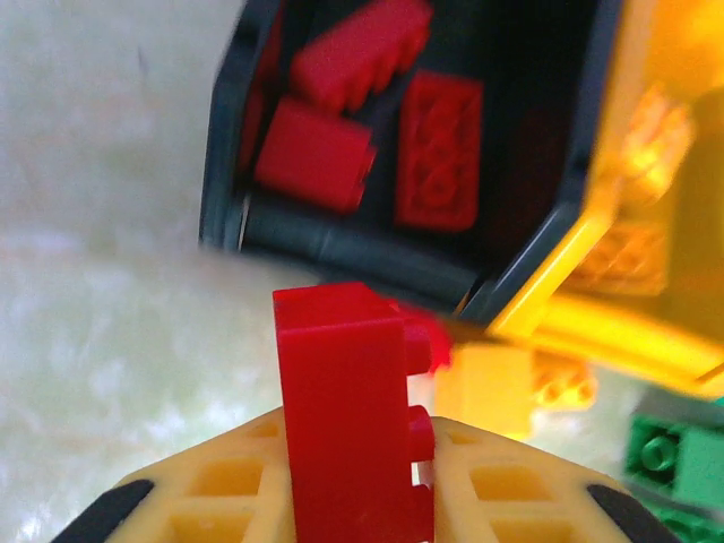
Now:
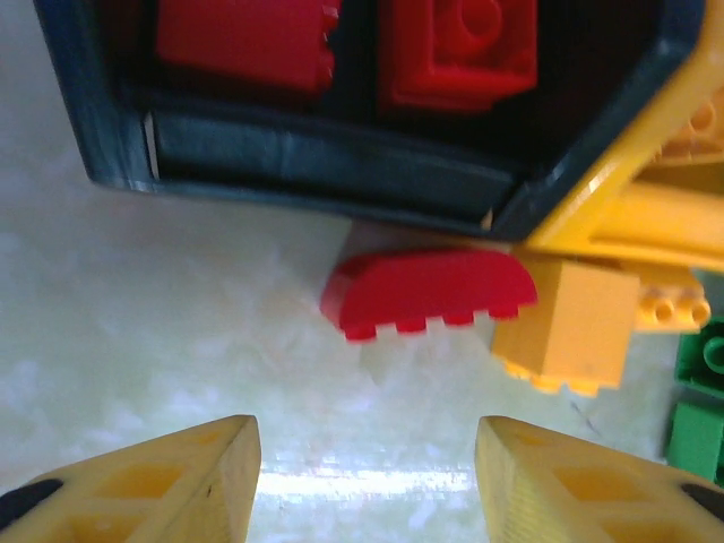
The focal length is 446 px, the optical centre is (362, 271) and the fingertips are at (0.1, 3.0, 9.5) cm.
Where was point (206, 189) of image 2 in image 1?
[269, 258]
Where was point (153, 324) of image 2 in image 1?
[208, 349]
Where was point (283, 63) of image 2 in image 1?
[330, 189]
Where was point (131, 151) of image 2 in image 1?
[227, 228]
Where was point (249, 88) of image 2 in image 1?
[307, 199]
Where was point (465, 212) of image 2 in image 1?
[443, 298]
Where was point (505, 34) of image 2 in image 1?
[459, 196]
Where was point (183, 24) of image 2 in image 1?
[275, 157]
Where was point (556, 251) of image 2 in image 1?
[504, 336]
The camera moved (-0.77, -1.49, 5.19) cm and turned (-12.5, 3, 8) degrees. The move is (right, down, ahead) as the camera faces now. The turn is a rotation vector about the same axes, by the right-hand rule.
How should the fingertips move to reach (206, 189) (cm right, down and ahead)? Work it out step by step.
Same point in image 1: (269, 258)
Lens distortion: small, but there's too little parallax to triangulate reliably
Depth ≈ 11.0 cm
Right of the camera = (x - centre x) * depth / focal length = (206 - 362) * 11.0 / 446 = -3.8 cm
Down from the camera = (y - centre y) * depth / focal length = (189 - 271) * 11.0 / 446 = -2.0 cm
From the fingertips = (right, down, depth) - fingertips = (-3.8, -2.0, 11.0) - (0.1, 3.0, 9.5) = (-3.9, -5.0, 1.5) cm
Between the fingers? no
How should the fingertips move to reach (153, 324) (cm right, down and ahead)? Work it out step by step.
Same point in image 1: (208, 349)
Lens distortion: small
With the camera's turn undone = (208, 349) rotated by (12.5, -3, -8) degrees = (190, 274)
Shift in y = 274 - 324 = -50 px
Pixels from centre = 274 - 271 = 3 px
Depth = (focal length * move down - pixels from centre * move ahead) / shift = (446 * (-1.49) - 3 * 5.19) / (-50) = (-664.54 - 15.57) / (-50) = -680.11 / (-50) = 13.6 cm
Right of the camera = (x - centre x) * depth / focal length = (153 - 362) * 13.6 / 446 = -6.4 cm
Down from the camera = (y - centre y) * depth / focal length = (324 - 271) * 13.6 / 446 = 1.6 cm
From the fingertips = (right, down, depth) - fingertips = (-6.4, 1.6, 13.6) - (0.1, 3.0, 9.5) = (-6.5, -1.4, 4.1) cm
Between the fingers? no
